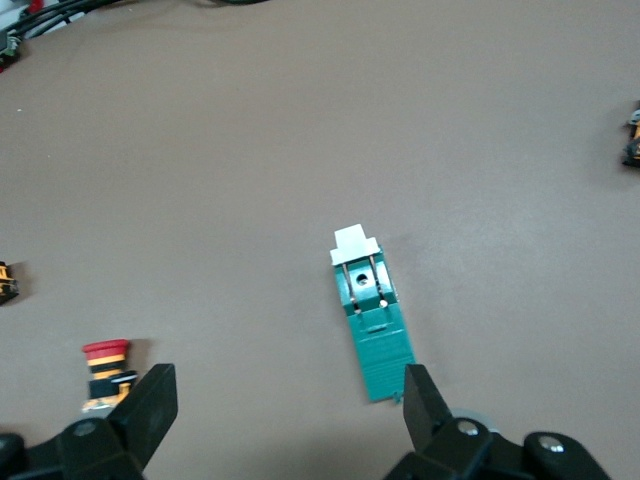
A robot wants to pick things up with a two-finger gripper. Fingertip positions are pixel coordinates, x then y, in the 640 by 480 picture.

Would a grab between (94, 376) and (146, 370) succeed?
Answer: Yes

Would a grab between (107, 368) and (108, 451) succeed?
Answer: No

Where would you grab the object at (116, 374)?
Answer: [[118, 334], [119, 414]]

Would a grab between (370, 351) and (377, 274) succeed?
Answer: No

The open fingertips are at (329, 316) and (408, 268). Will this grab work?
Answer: Yes

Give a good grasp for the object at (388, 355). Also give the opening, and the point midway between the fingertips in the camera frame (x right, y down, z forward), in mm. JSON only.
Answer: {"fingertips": [[337, 321], [412, 301]], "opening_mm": 64, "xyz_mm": [43, 56, 321]}

